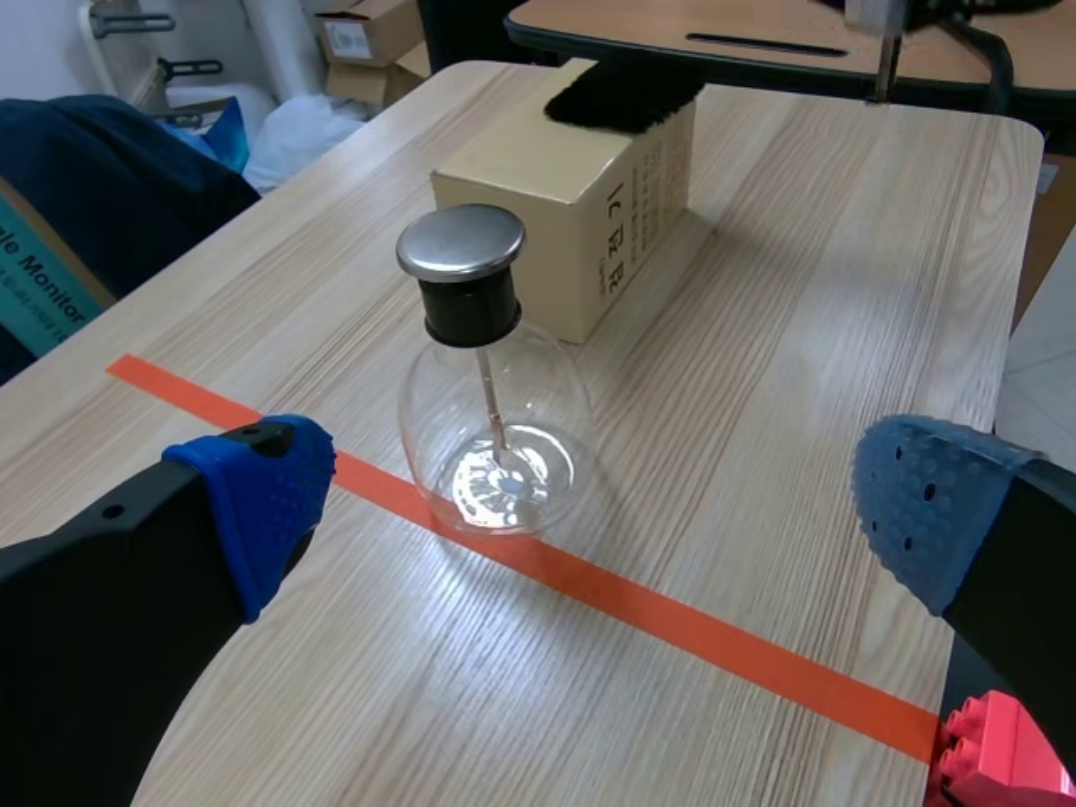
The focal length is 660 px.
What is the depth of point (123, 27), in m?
1.719
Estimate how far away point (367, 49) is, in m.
2.022
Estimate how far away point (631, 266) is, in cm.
44.8
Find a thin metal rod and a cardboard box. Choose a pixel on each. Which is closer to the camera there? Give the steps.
Thin metal rod: pixel (483, 357), depth ≈ 27.1 cm
Cardboard box: pixel (596, 197), depth ≈ 36.6 cm
Comparison: 27.1 < 36.6
Closer to the camera: thin metal rod
